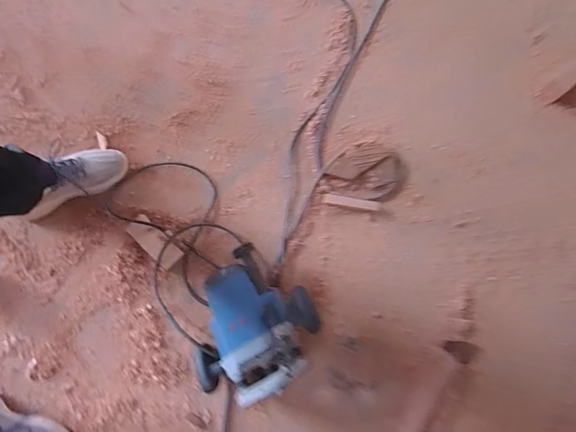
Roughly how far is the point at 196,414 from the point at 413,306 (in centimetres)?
53.2

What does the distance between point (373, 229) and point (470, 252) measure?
0.789 feet

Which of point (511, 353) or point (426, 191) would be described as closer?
point (511, 353)

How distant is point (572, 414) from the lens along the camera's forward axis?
705mm

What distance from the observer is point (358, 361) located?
0.746 m

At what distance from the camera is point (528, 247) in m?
0.810

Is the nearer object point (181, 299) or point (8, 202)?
point (8, 202)

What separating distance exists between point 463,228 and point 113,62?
1.056 metres

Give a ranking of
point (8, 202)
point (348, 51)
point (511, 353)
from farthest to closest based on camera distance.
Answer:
point (348, 51), point (511, 353), point (8, 202)

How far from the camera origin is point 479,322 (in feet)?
2.514

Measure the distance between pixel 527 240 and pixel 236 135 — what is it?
77.6cm

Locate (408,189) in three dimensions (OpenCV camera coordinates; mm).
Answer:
(320, -71, 889)

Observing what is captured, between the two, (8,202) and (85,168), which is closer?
(8,202)

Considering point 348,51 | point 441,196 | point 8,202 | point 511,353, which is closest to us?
point 8,202

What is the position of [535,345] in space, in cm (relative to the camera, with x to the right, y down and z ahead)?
(56.2, 29.4, 76.0)

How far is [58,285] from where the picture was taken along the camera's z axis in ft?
2.517

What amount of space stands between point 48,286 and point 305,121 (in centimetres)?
75.1

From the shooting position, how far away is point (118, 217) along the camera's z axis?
80.8 cm

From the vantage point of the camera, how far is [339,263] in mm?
811

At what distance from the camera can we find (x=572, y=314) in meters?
0.788

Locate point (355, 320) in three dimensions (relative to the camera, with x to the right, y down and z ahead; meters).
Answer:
(0.156, 0.242, 0.775)

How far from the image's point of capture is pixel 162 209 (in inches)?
33.00

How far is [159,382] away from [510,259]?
85.5 centimetres
